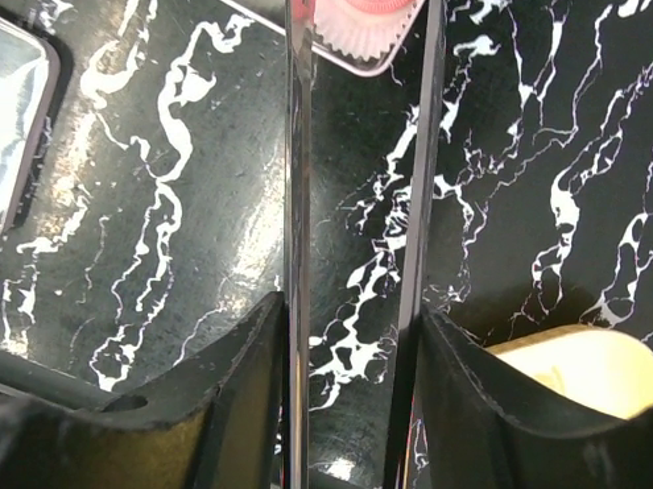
The range from the camera to pixel column 231, row 36 is 26.8 cm.
Seen from the camera, pixel column 500, row 262 lies at a depth of 30.4 cm.
From where the picture was taken, pixel column 358, row 477 is about 35.9 cm away.
The segment joining pixel column 66, row 347 and pixel column 500, row 262 has a length of 27.2 cm.
In this image, the depth of pixel column 590, row 66 is roughly 26.7 cm.
As for pixel column 66, row 347 and pixel column 106, row 131, the farther away is pixel column 66, row 347.
Pixel column 106, row 131 and pixel column 358, row 477 sit about 27.5 cm from each other.
